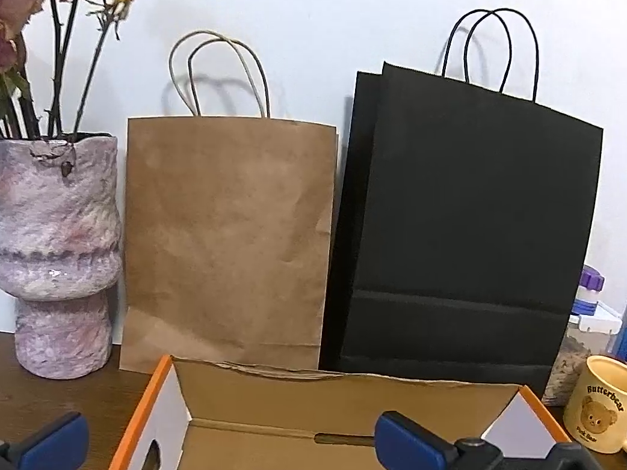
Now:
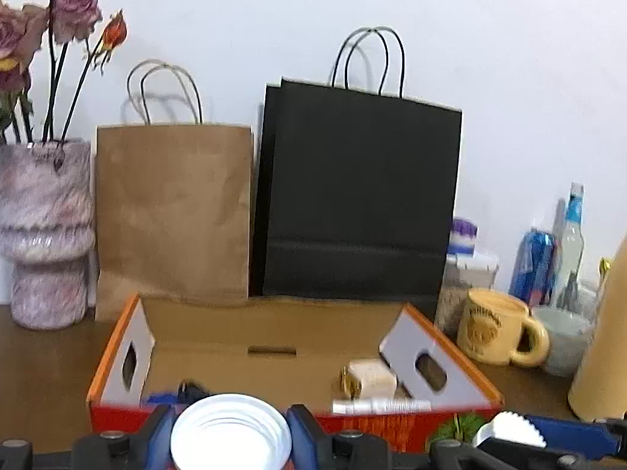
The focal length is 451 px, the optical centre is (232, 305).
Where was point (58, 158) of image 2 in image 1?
[68, 160]
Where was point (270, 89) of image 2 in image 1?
[363, 76]
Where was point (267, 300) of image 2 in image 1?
[345, 374]
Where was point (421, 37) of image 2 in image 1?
[543, 29]
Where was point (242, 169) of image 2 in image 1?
[322, 184]
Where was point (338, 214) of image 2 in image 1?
[449, 257]
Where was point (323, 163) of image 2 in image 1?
[435, 185]
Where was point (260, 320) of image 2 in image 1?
[334, 397]
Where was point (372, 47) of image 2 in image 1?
[490, 35]
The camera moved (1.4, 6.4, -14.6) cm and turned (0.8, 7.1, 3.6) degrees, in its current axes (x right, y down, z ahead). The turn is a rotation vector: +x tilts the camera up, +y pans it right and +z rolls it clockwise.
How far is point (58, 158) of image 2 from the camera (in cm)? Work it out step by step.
Match in image 1: (68, 160)
Lens distortion: too large to triangulate
Estimated depth ≈ 47.2 cm
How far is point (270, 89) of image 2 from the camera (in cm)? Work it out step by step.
Match in image 1: (363, 76)
Lens distortion: too large to triangulate
Estimated depth ≈ 54.2 cm
